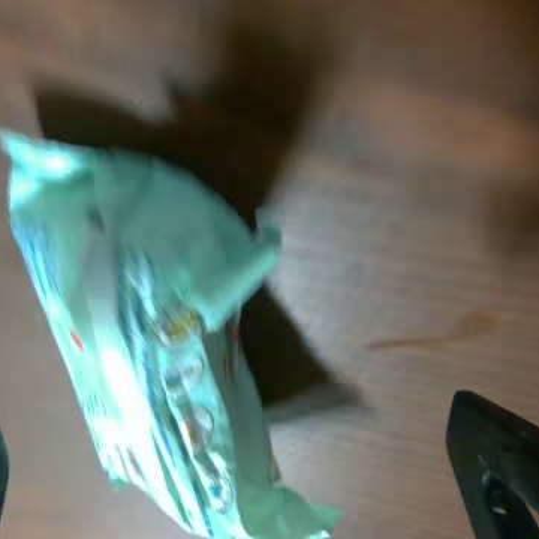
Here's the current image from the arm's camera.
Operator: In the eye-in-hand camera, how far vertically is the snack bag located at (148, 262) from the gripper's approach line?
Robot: up by 1.2 inches
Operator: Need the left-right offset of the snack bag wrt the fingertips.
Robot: left by 0.5 inches
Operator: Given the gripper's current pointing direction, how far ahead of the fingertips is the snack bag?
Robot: approx. 0.7 inches
